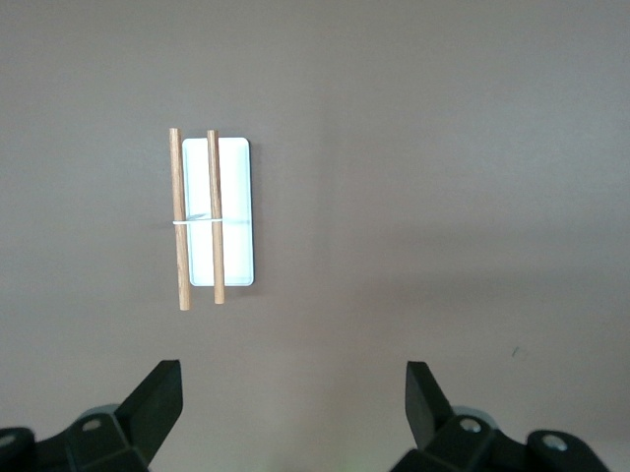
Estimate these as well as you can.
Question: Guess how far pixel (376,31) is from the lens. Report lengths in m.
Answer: about 0.594 m

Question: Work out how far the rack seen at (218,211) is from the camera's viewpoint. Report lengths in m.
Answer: about 0.545 m

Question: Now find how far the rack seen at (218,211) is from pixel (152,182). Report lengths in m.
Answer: about 0.162 m

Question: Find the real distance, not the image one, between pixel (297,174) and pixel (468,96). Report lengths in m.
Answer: about 0.299 m

